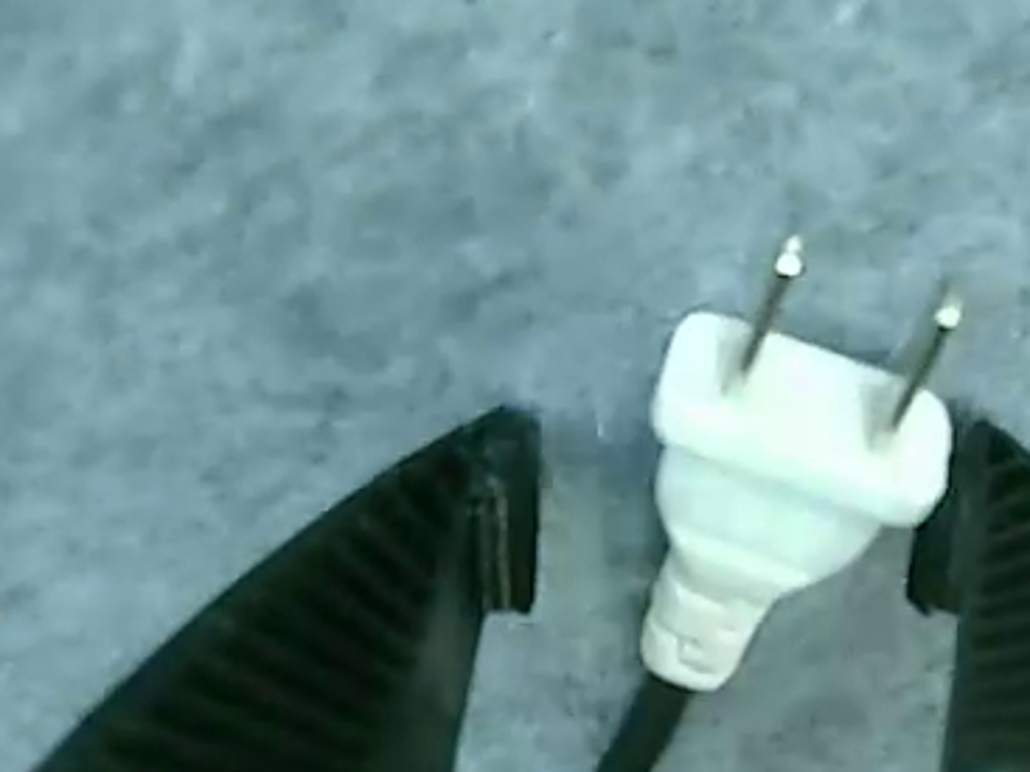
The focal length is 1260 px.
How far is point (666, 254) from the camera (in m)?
0.104
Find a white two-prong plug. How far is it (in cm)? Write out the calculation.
Position in the image: (792, 450)
Endpoints: (665, 459), (945, 477)
Size in pixels = √((945 − 665)² + (477 − 459)²) = 281 px
True size ≈ 2.4 cm
Depth = focal length × true size ÷ size in pixels = 1260 × 2.4 ÷ 281 = 10.8 cm
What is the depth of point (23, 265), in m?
0.104
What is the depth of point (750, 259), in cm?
10.5
